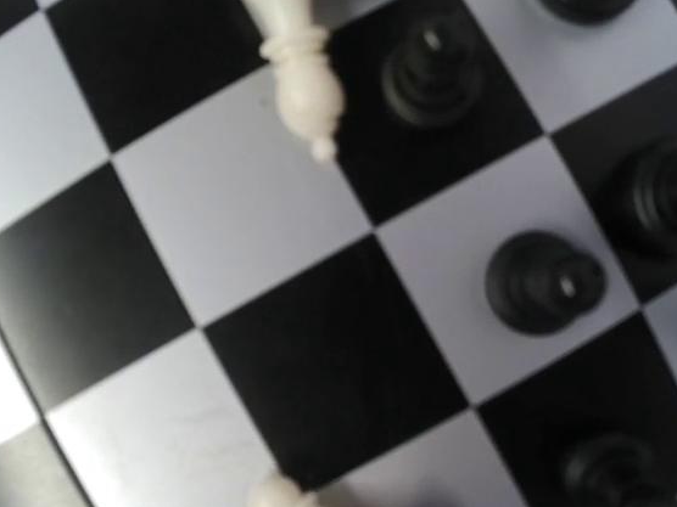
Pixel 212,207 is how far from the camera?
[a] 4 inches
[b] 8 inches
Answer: a
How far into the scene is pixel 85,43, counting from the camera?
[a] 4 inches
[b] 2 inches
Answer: a
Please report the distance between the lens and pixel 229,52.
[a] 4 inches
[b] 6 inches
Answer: a
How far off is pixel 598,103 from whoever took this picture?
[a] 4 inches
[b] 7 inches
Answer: a
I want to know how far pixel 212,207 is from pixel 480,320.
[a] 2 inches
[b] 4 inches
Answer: a
